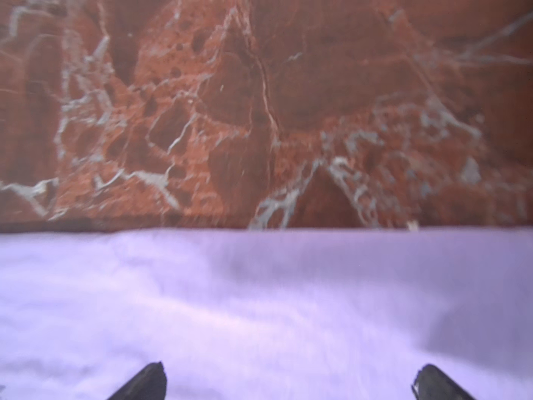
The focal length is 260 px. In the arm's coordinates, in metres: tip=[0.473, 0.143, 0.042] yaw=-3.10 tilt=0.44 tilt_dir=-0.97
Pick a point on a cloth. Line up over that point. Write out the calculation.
Cloth: at (293, 327)
Going straight down, the gripper lands at: (299, 337)
Offset right in the image ≈ -0.003 m
Offset up in the image ≈ 0.004 m
Image right, in the arm's axes = (cos(yaw), sin(yaw)) = (cos(-3.10), sin(-3.10)) = (-0.999, -0.042)
Image up, in the arm's axes = (-sin(yaw), cos(yaw)) = (0.042, -0.999)
Move = offset right × image right + offset up × image up = -0.003 × (-0.999, -0.042) + 0.004 × (0.042, -0.999) = (0.003, -0.004) m
Target = tip + move = (0.473, 0.143) + (0.003, -0.004) = (0.476, 0.139) m
Length of the move = √(0.003² + (-0.004)²) = 0.005 m
Lined up already (within 0.02 m)? 0.005 < 0.02, so yes
